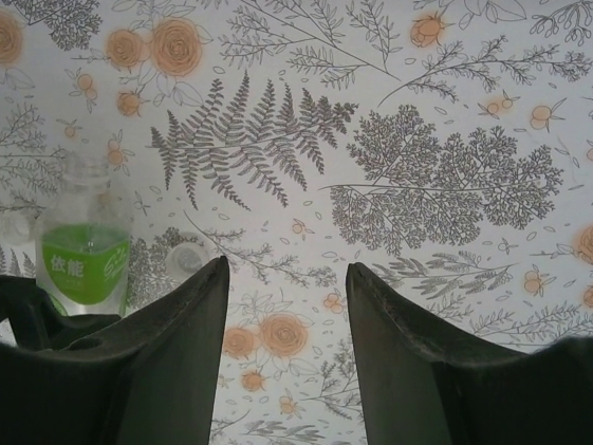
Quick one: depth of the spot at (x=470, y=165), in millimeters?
286 mm
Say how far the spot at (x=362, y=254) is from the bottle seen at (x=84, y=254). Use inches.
8.0 in
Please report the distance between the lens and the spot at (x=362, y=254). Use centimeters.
31.6 cm
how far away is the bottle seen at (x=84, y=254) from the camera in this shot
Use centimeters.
29.3 cm
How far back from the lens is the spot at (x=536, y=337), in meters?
0.311 m
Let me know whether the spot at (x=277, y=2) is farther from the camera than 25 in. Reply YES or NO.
NO
